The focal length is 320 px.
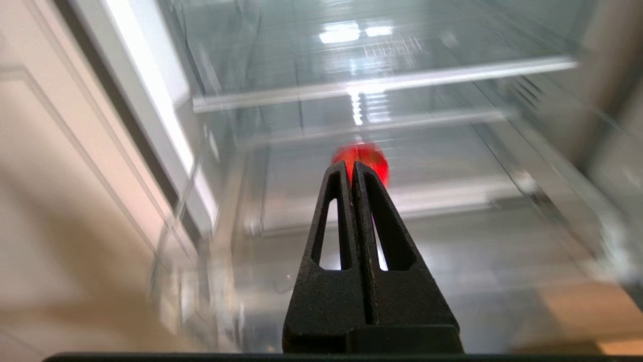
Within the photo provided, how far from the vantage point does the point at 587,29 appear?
32.9 cm

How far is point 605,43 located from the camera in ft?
1.042

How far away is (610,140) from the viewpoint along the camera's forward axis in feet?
1.122

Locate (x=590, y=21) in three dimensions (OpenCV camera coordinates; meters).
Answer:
(0.272, -0.162, 0.324)

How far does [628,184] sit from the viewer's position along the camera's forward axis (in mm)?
338

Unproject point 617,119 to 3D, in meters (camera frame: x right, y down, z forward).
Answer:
(0.306, -0.064, 0.331)

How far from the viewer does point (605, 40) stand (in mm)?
317

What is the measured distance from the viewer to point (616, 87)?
322 mm

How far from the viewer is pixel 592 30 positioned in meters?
0.325

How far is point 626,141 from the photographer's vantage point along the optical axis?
328 mm

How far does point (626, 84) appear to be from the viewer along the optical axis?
313mm
